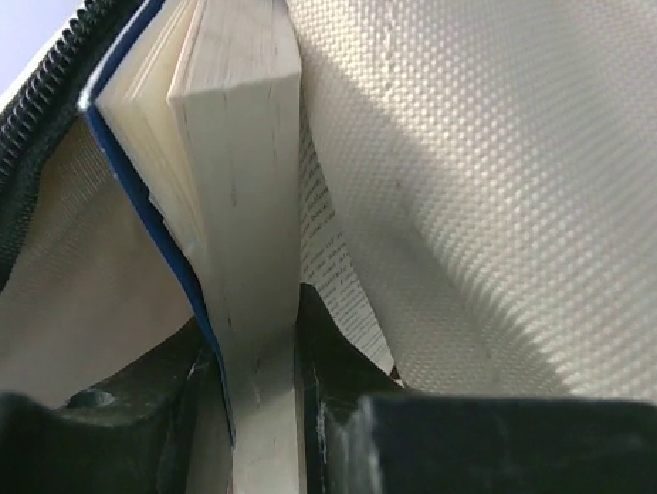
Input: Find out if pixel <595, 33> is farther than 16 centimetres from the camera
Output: no
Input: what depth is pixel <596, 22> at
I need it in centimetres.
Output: 8.7 centimetres
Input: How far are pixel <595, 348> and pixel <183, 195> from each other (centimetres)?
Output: 6.1 centimetres
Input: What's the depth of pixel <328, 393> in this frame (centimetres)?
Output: 7.6 centimetres
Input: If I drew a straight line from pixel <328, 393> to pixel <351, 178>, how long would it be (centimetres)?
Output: 3.3 centimetres
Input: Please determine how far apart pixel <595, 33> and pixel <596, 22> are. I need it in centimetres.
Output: 0.2 centimetres
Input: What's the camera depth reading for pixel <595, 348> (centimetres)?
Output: 7.7 centimetres
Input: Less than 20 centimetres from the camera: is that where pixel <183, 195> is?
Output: yes
